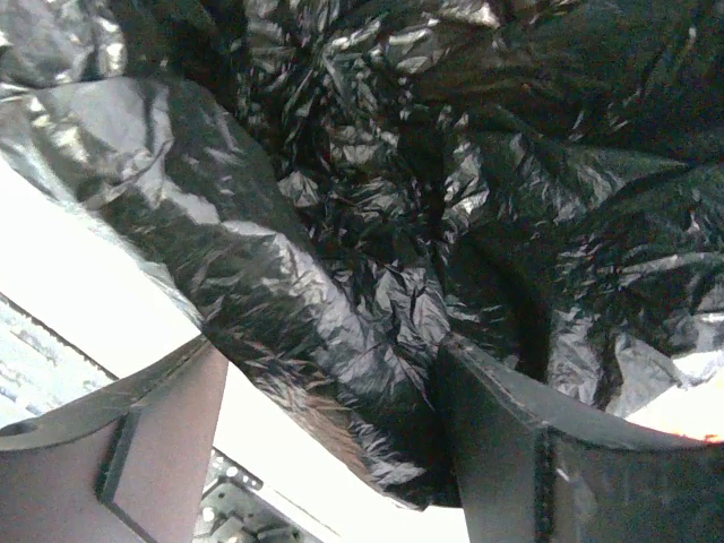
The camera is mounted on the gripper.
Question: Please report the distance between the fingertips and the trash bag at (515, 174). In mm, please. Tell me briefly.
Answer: Looks like 94 millimeters.

